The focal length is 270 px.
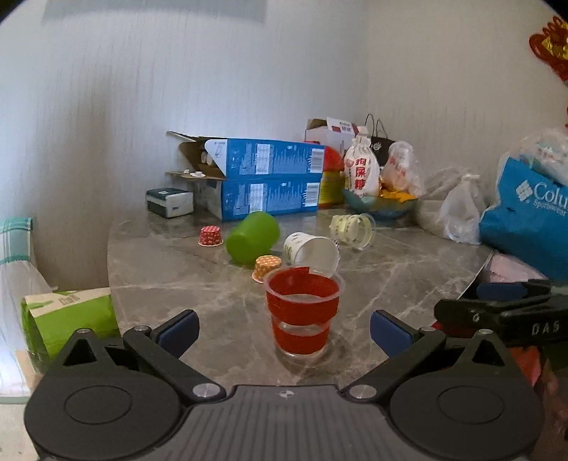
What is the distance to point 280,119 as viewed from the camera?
3.038 feet

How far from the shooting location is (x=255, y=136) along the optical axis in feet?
2.931

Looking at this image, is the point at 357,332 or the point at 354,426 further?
the point at 357,332

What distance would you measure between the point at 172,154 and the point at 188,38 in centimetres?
40.7

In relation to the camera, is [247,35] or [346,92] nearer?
[247,35]

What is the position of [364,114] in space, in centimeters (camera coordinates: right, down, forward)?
(40.1, -68.0, 116.2)

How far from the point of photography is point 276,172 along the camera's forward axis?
68.5 cm

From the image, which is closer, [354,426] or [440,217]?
[354,426]

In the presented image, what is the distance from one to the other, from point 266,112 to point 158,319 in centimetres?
84.0

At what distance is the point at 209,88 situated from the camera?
2.386 ft

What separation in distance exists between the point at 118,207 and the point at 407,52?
4.490 feet

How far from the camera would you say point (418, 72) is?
2.911 feet

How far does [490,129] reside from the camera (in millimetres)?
718

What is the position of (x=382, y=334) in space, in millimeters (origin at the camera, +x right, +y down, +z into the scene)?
(50, 43, 124)

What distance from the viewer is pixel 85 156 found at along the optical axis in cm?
57.6

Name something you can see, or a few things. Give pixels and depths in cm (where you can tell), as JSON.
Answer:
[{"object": "blue bowl", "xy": [380, 206], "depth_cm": 70.4}, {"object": "green cup", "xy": [253, 237], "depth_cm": 42.2}, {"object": "red cup", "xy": [302, 314], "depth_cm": 22.1}, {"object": "orange dotted cupcake liner", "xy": [266, 268]}, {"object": "white pouch", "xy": [361, 170], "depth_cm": 71.2}, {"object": "blue bag", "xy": [529, 216]}]

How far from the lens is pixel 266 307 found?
1.084 feet

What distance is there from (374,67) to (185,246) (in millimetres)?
1252
